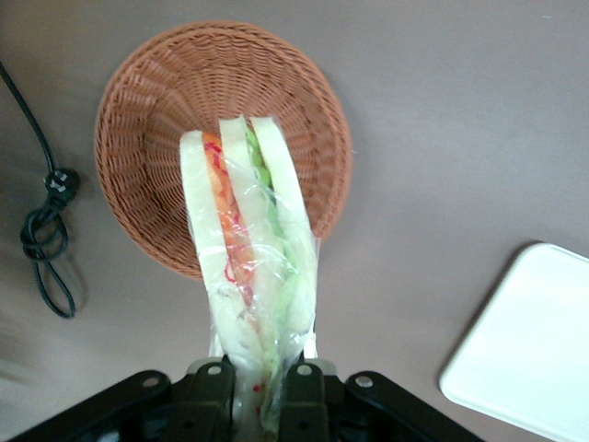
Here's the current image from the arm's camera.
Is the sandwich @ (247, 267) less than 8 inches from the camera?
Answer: yes
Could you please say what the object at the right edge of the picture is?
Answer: It is a smooth, flat white object with rounded corners, resembling a tray.
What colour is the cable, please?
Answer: Black
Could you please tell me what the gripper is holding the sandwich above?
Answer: A round wicker basket
